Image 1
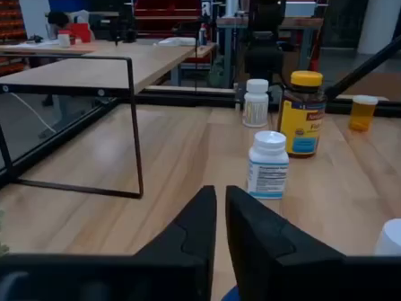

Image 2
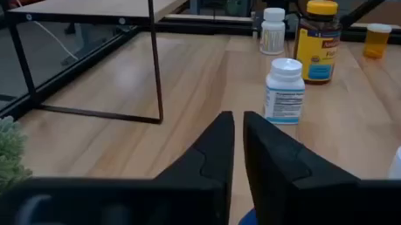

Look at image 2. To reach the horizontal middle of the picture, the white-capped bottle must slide left.
